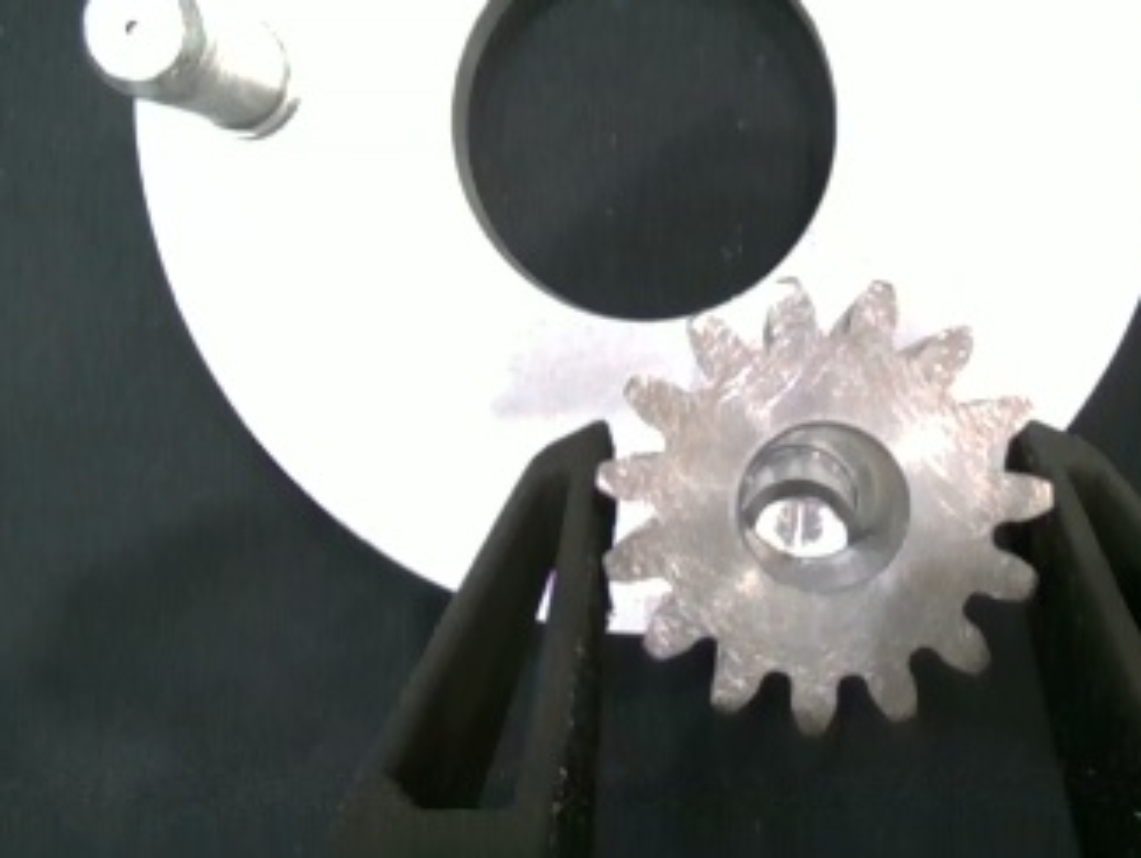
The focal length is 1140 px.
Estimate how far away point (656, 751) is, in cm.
17.1
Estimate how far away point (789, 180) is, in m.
0.154
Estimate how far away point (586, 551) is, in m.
0.101
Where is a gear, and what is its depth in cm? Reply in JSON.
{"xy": [831, 492], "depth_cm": 10.9}
